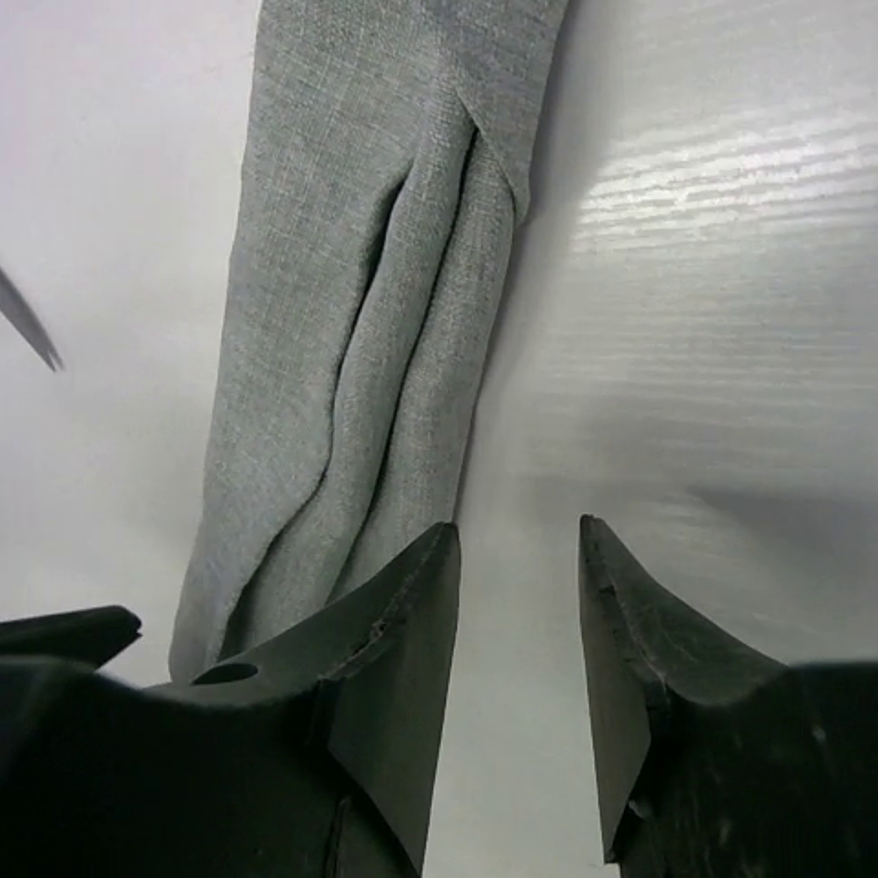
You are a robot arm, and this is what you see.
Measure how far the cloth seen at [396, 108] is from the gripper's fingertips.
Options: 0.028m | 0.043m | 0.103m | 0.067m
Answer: 0.103m
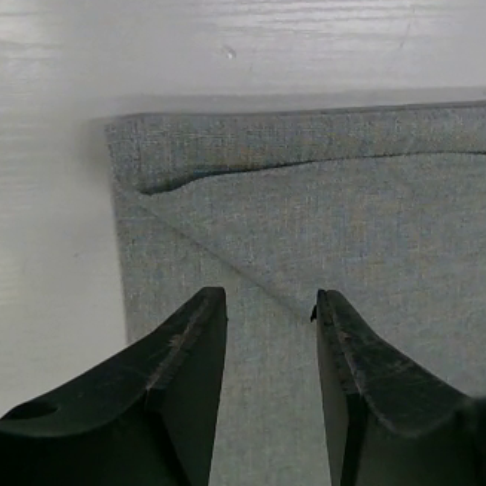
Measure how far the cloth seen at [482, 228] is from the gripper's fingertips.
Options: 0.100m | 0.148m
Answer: 0.148m
